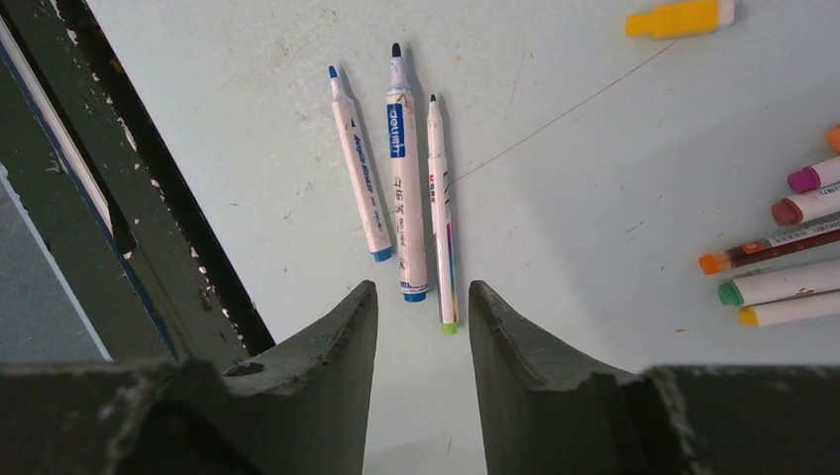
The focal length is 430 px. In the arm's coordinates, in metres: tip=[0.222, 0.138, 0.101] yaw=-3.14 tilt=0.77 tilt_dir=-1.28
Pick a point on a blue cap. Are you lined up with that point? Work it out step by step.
Blue cap: at (383, 254)
Spot straight below the gripper: (469, 244)
Gap right in the picture ~ -0.048 m
Gap up in the picture ~ -0.007 m
Picture right, in the arm's axes = (cos(yaw), sin(yaw)) = (cos(-3.14), sin(-3.14)) = (-1.000, -0.002)
Picture up, in the arm's axes = (-sin(yaw), cos(yaw)) = (0.002, -1.000)
Move = gap right * picture right + gap up * picture up = -0.048 * (-1.000, -0.002) + (-0.007) * (0.002, -1.000) = (0.048, 0.007) m
New position = tip + move = (0.222, 0.138) + (0.048, 0.007) = (0.270, 0.145) m
Distance to move = sqrt(0.048**2 + 0.007**2) = 0.049 m
Lined up (within 0.02 m)? 0.049 >= 0.02, so no
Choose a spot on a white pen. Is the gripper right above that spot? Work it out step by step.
White pen: at (357, 157)
Spot straight below the gripper: (469, 244)
Gap right in the picture ~ -0.061 m
Gap up in the picture ~ 0.048 m
Picture right, in the arm's axes = (cos(yaw), sin(yaw)) = (cos(-3.14), sin(-3.14)) = (-1.000, -0.002)
Picture up, in the arm's axes = (-sin(yaw), cos(yaw)) = (0.002, -1.000)
Move = gap right * picture right + gap up * picture up = -0.061 * (-1.000, -0.002) + 0.048 * (0.002, -1.000) = (0.061, -0.048) m
New position = tip + move = (0.222, 0.138) + (0.061, -0.048) = (0.283, 0.090) m
Distance to move = sqrt(0.061**2 + (-0.048)**2) = 0.078 m
Lined up (within 0.02 m)? 0.078 >= 0.02, so no
